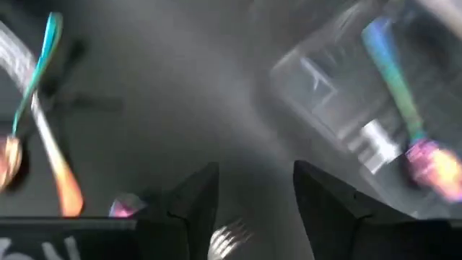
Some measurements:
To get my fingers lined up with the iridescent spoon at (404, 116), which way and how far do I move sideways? 14.2 cm to the right.
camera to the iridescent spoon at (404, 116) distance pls 20.8 cm.
